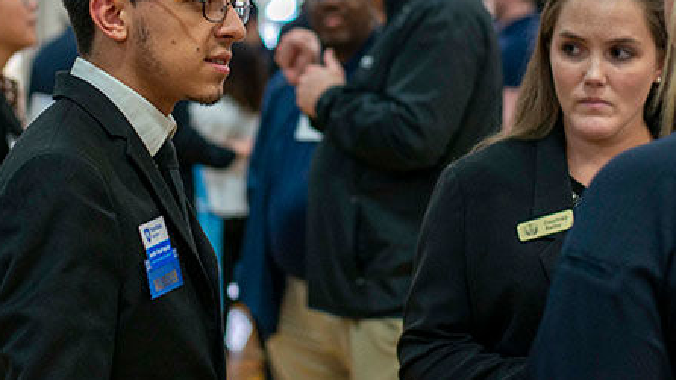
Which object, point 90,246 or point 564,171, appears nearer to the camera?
point 90,246

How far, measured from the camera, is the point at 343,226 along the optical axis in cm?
315

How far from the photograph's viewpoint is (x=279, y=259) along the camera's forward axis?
3.73m

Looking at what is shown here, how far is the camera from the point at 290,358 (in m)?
3.59

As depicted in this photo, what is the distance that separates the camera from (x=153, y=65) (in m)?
1.79

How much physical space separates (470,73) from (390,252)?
0.47 metres

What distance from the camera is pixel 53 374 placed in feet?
5.07

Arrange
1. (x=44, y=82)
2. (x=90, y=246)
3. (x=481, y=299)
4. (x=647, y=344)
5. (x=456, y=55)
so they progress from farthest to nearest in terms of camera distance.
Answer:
(x=44, y=82) → (x=456, y=55) → (x=481, y=299) → (x=90, y=246) → (x=647, y=344)

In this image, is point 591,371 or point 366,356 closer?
point 591,371

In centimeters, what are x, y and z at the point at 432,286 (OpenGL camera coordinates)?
(15, -15, -200)

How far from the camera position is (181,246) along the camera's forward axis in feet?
5.67

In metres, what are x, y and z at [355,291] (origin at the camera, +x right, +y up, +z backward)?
(0.04, -0.25, -3.16)

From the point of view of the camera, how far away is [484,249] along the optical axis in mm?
1985

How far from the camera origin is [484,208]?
2007 millimetres

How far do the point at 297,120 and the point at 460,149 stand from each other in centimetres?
89

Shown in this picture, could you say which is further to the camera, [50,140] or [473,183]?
[473,183]

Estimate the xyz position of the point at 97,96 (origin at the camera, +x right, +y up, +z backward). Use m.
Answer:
(-0.32, 0.12, -1.74)

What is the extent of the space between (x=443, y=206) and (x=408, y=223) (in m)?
1.12

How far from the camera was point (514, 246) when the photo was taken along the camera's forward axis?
6.50ft

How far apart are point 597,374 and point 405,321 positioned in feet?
2.90

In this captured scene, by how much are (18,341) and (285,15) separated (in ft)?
27.9

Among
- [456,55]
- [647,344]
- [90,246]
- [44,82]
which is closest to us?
[647,344]

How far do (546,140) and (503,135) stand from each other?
0.08 m
